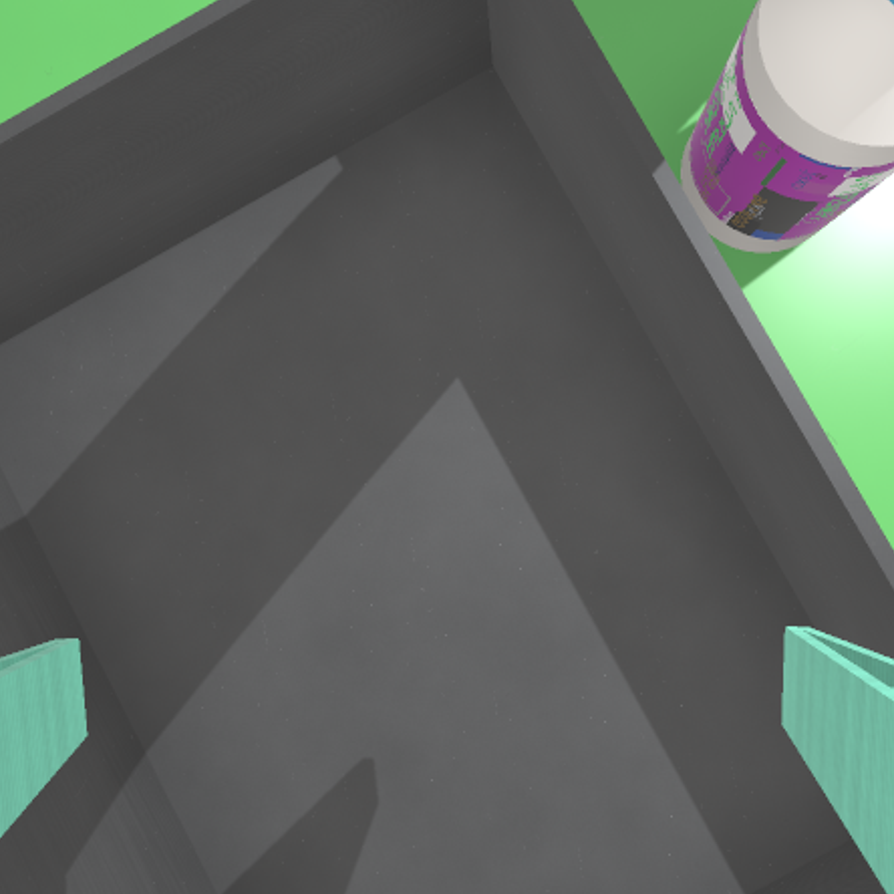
**Question:** The bin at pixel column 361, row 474 sideways from the fingers: how far? Answer in a sentence.
**Answer:** Relative to the jaws, the side-to-side position of the bin is 1.5 inches to the left.

**Question:** distance camera the bottle
Answer in a sentence.
**Answer:** The distance between the lens and the bottle is 6.4 inches.

**Question:** does the gripper's pointing line pass within 1 inch of pixel column 431, row 647
**Answer:** No.

